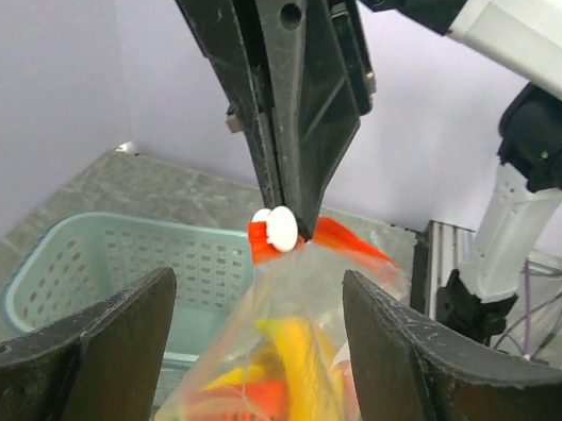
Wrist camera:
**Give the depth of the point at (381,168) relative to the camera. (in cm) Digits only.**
85.0

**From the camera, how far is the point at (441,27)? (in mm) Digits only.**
282

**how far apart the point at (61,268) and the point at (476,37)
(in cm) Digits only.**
50.9

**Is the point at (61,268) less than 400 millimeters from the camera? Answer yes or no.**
no

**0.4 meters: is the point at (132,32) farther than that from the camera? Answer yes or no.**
yes

